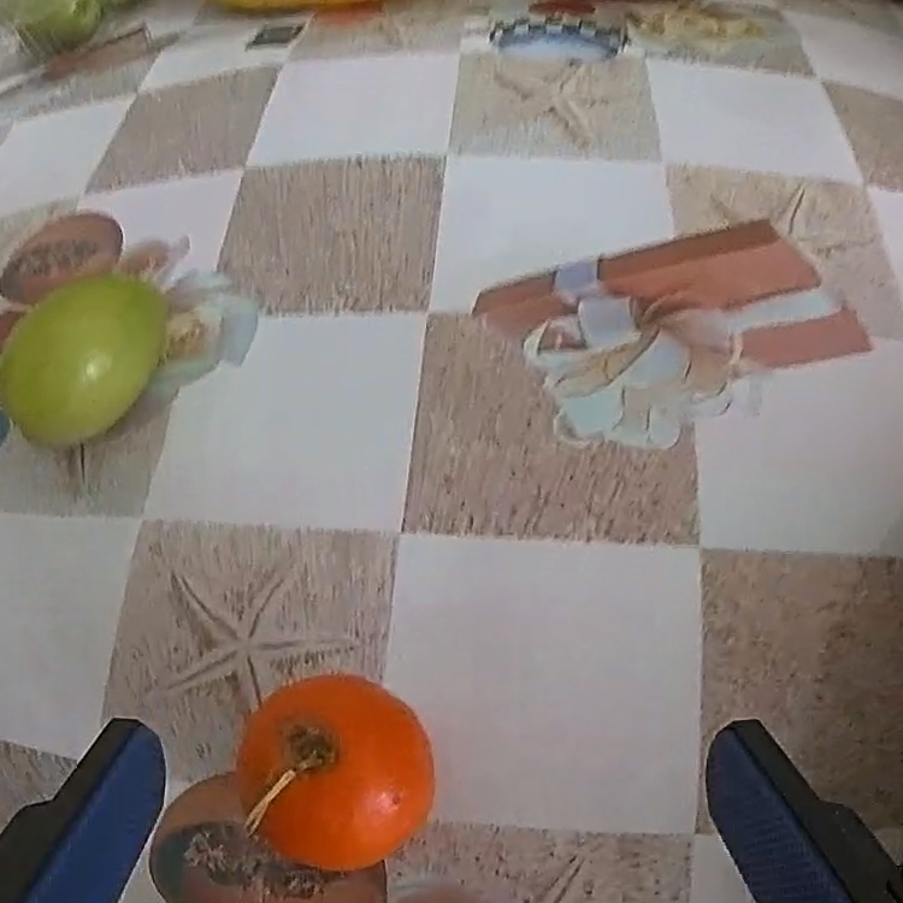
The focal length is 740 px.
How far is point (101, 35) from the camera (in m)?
0.288
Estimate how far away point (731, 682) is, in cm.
14.2
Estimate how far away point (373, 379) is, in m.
0.180
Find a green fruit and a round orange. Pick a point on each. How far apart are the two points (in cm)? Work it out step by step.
Green fruit: pixel (75, 364), depth ≈ 16.1 cm
Round orange: pixel (336, 761), depth ≈ 11.7 cm
Difference in the image plane ≈ 10.5 cm
Depth difference = 16.1 - 11.7 = 4.4 cm
Total distance = sqrt(difference in the image plane^2 + depth difference^2) = sqrt(10.5^2 + 4.4^2) = 11.4 cm
